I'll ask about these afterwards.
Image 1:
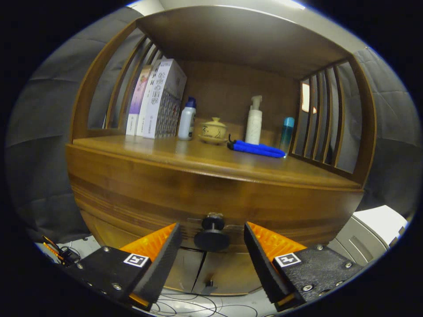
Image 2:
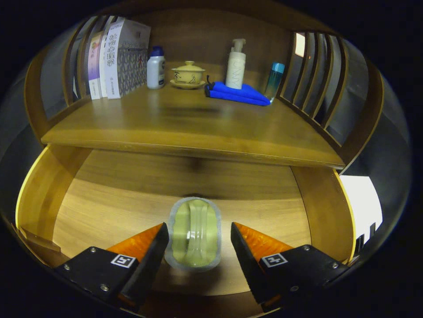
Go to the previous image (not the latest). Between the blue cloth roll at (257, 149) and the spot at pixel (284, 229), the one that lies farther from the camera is the blue cloth roll at (257, 149).
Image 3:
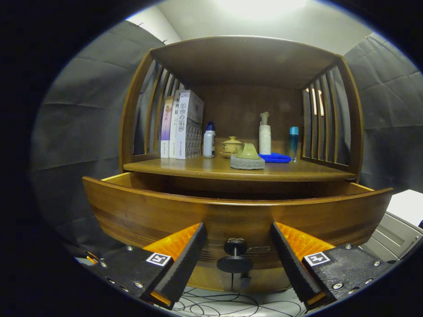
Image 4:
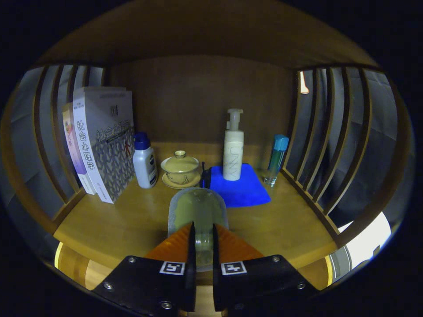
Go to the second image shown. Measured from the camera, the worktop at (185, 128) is 174 millimeters away.
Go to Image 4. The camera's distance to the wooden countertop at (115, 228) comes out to 178 millimeters.
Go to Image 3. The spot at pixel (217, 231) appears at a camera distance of 141 millimeters.
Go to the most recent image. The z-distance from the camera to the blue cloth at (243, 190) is 292 millimeters.
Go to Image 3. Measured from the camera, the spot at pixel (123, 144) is 290 millimeters away.
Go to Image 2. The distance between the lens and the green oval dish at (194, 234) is 143 millimeters.
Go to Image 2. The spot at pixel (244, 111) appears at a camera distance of 246 millimeters.
